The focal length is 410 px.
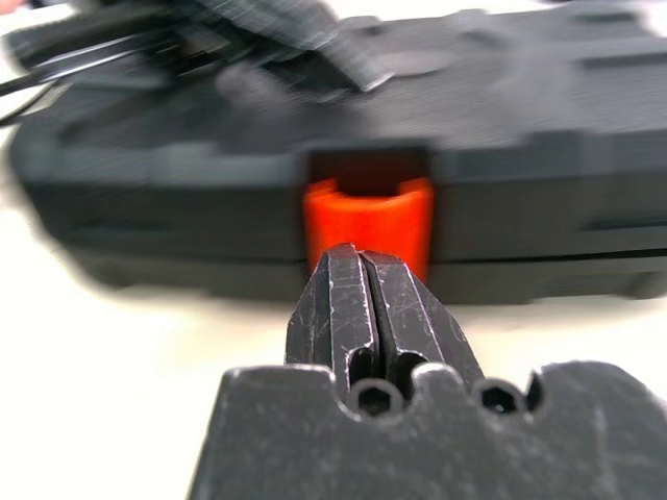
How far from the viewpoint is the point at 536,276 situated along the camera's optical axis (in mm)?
130

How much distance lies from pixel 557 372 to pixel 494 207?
6.7 cm

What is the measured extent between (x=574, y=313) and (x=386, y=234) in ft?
0.264

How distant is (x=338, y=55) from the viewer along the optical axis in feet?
0.430

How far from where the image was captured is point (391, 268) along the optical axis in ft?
0.276

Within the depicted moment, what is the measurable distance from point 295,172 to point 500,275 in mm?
71

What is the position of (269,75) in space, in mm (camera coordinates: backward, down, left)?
(-146, -62, 21)

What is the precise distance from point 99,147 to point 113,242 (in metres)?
0.031

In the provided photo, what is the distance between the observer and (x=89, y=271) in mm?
157

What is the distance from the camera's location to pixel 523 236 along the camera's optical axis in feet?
0.386

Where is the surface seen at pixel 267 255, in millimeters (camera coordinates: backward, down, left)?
(-131, 2, 19)

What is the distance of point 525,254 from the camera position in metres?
0.122

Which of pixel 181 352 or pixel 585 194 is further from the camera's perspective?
pixel 181 352

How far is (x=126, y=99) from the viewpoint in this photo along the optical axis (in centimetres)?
14.8

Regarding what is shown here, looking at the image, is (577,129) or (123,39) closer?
(577,129)

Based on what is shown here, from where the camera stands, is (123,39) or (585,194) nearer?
(585,194)

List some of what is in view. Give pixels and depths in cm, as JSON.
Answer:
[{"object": "orange latch", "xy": [367, 224], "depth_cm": 10.6}]

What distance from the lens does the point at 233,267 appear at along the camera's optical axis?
0.137 m
